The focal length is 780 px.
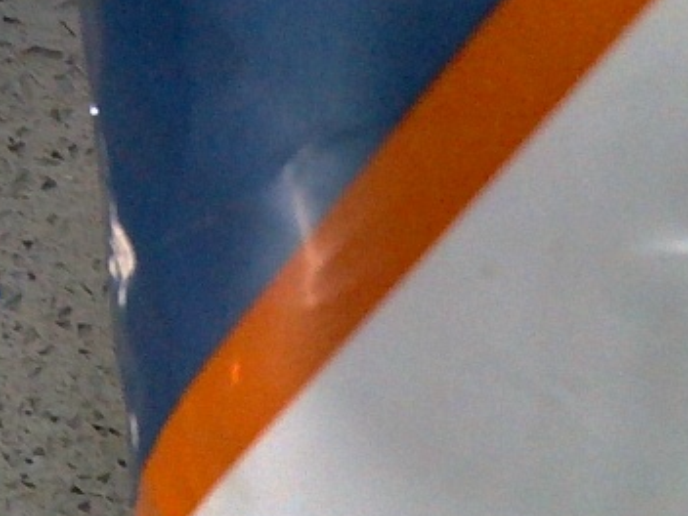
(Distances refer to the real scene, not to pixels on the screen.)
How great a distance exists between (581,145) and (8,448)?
10.0 cm

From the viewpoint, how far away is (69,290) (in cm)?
11.6

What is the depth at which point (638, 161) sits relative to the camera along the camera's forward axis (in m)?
0.06

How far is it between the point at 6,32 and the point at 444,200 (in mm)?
82

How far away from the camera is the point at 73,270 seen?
0.12 metres

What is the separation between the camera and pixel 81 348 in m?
0.12

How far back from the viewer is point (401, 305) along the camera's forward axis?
0.06 m

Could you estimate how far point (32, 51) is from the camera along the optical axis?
0.11 m

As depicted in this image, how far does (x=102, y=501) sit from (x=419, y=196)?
0.09m

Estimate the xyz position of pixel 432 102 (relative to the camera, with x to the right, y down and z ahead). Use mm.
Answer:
(6, -11, 55)

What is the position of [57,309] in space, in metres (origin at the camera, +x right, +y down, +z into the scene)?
(-0.044, 0.008, 0.116)

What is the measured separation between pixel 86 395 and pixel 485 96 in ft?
0.29

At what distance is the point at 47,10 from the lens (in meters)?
0.11

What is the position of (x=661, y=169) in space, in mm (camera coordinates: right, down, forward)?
(21, -6, 54)

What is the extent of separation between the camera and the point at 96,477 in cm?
12.1

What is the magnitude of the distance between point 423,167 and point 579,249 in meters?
0.01

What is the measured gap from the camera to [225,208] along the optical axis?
0.06 m
